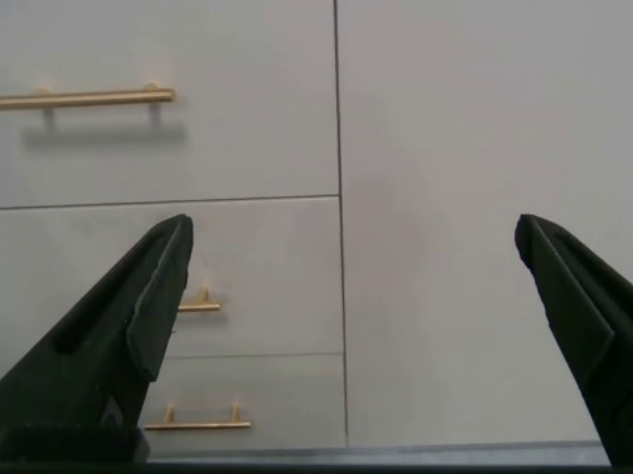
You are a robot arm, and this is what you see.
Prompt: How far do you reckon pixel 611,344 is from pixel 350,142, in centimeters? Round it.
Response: The distance is about 32 centimeters.

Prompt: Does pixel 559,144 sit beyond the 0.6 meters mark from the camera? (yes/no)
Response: no

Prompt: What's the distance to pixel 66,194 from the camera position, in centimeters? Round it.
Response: 41 centimeters from the camera.

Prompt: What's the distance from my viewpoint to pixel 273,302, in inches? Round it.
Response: Pixel 273,302 sits about 20 inches away.

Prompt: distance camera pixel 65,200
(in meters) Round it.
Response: About 0.41 meters.

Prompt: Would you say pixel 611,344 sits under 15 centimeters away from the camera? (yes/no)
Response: yes

